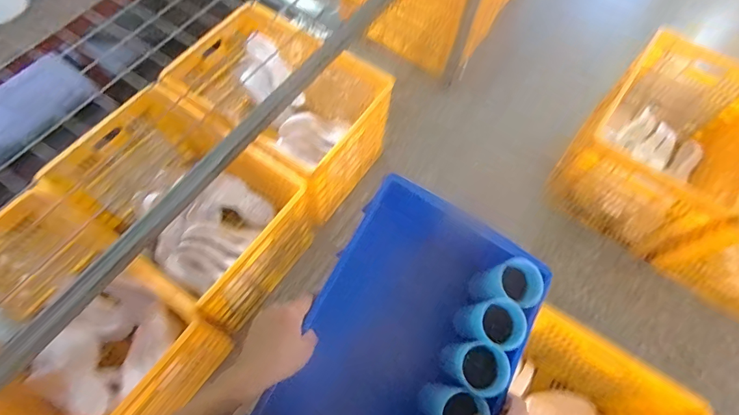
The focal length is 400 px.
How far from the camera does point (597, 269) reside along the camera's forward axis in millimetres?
1495

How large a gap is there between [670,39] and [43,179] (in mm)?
2197

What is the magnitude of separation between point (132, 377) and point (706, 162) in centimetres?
215.2

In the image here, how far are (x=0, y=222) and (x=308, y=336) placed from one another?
3.598ft

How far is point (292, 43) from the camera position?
5.109ft

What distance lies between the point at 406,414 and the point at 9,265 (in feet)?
4.59

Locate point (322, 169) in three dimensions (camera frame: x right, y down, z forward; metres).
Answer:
(-0.147, -0.114, 1.217)

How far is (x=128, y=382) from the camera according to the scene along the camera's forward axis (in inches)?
40.77

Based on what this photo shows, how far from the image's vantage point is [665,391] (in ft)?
3.52

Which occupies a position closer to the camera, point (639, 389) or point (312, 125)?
point (639, 389)

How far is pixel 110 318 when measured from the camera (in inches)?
47.79

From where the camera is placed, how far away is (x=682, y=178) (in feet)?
5.33

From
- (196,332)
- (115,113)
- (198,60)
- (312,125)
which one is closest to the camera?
(196,332)

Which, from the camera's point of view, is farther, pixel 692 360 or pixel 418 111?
pixel 418 111

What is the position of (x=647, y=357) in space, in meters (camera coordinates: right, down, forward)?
(0.968, 0.526, 1.404)

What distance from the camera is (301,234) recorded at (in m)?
1.37

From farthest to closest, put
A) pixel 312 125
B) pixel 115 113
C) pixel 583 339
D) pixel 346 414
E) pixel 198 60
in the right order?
1. pixel 312 125
2. pixel 198 60
3. pixel 115 113
4. pixel 583 339
5. pixel 346 414

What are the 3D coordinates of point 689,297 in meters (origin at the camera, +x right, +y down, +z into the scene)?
(1.130, 0.319, 1.434)

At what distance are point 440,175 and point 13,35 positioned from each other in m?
1.42

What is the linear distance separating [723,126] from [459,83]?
989 mm

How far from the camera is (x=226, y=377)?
1.338 feet

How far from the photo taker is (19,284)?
1.27 m

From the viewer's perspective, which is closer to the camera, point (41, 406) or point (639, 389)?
point (41, 406)
